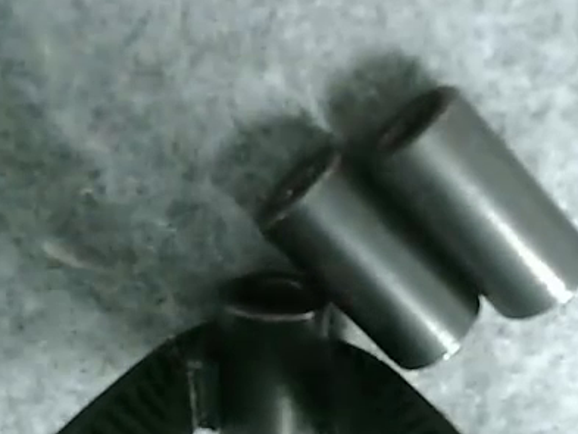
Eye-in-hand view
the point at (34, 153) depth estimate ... 0.090 meters.
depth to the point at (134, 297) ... 0.097 meters.
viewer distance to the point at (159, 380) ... 0.102 meters.
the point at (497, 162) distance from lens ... 0.089 meters.
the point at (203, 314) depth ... 0.099 meters.
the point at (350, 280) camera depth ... 0.097 meters.
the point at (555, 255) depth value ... 0.093 meters.
